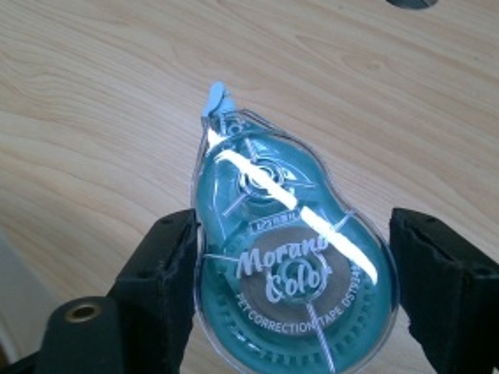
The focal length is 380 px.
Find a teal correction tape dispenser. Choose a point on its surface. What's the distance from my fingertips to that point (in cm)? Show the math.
Where the fingertips would meet: at (290, 230), depth ≈ 11.2 cm
Teal correction tape dispenser: at (298, 283), depth ≈ 8.0 cm
Forward = object depth - fingertip depth = 8.0 - 11.2 = -3.2 cm
Right of the fingertips ≈ -0.1 cm
Down from the fingertips ≈ 0.9 cm
Total distance = √(forward² + right² + down²) = √((-3.2)² + (-0.1)² + 0.9²) = 3.3 cm
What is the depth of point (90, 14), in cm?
29.8
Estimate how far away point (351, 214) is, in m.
0.085
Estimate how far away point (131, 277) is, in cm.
6.8
